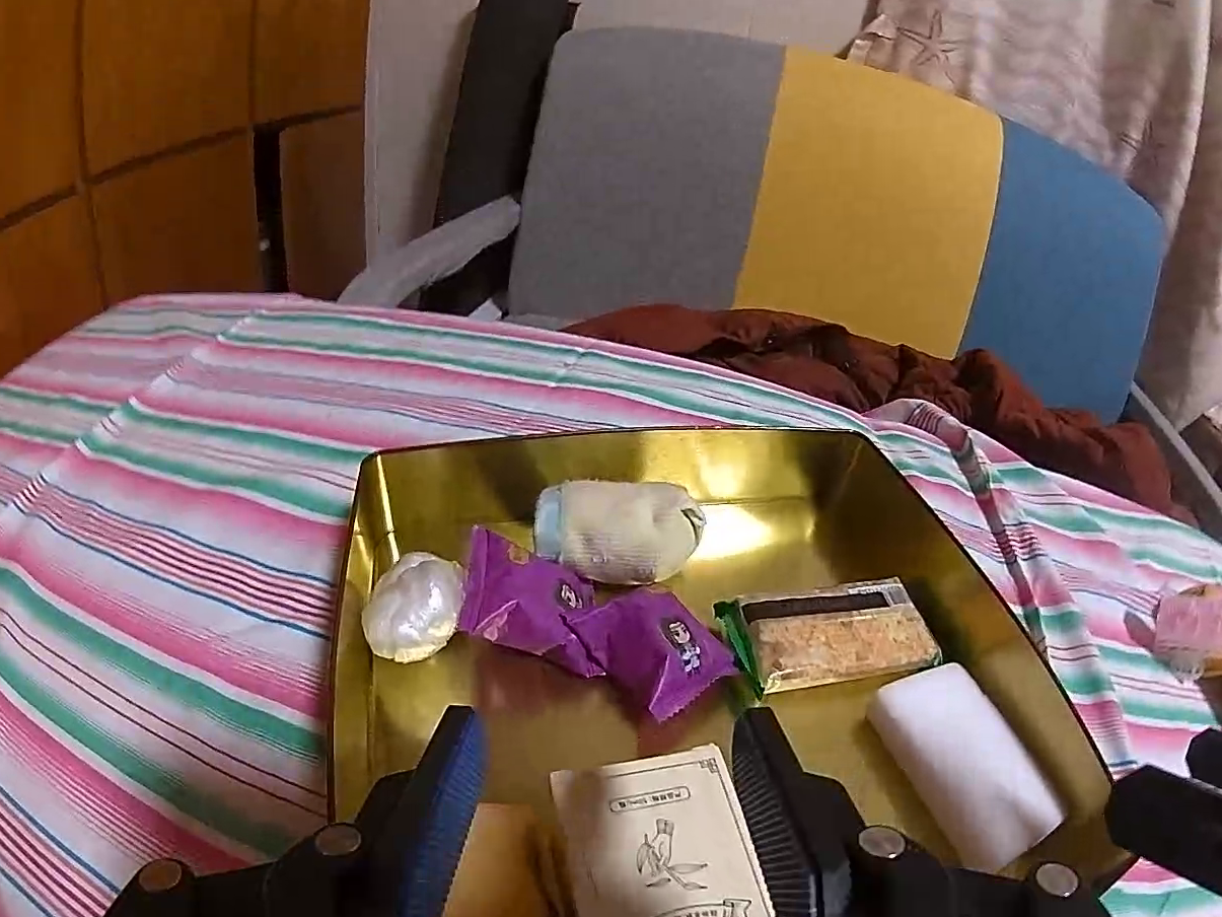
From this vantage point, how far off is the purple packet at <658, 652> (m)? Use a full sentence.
In this image, the depth of the purple packet at <658, 652> is roughly 0.239 m.

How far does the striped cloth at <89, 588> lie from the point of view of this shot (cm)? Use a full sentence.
Along the camera's viewing axis, the striped cloth at <89, 588> is 25.9 cm out.

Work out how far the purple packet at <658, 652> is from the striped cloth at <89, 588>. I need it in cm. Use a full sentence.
The purple packet at <658, 652> and the striped cloth at <89, 588> sit about 31.0 cm from each other.

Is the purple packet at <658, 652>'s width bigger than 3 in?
no

